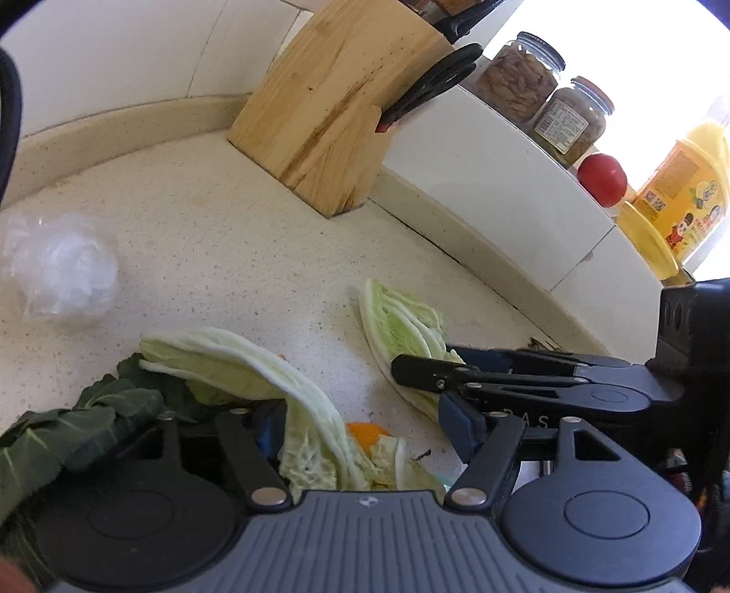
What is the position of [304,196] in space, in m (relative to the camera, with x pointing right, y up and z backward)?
(-0.058, 0.113, -0.301)

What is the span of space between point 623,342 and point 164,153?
597 mm

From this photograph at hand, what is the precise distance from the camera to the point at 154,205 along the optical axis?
20.0 cm

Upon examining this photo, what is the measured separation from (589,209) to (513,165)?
0.345 feet

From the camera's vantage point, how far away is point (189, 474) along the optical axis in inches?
2.40

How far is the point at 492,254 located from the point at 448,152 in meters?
0.128

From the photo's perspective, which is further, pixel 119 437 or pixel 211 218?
pixel 211 218

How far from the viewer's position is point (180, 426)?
0.082m

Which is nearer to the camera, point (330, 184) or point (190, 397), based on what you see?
point (190, 397)

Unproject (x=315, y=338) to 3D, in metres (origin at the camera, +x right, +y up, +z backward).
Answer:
(-0.031, -0.013, -0.203)

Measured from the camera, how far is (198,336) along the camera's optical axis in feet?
0.396

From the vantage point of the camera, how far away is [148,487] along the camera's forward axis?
0.054 m

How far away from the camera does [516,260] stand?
0.382 m

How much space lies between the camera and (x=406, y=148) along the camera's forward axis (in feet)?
1.153

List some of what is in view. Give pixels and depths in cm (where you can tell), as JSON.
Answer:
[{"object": "dark green leaf", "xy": [69, 424]}, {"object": "pale green-white cabbage leaf", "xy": [256, 370], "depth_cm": 11.9}, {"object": "orange peel scrap", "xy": [365, 431], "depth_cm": 16.0}, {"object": "wooden knife block", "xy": [338, 114], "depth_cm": 25.1}, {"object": "speckled beige counter", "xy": [219, 237], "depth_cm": 21.4}, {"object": "crumpled clear plastic wad", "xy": [59, 269]}]

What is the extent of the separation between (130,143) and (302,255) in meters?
0.193

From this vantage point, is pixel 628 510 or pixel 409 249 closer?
pixel 628 510

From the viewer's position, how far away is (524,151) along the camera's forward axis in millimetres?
312
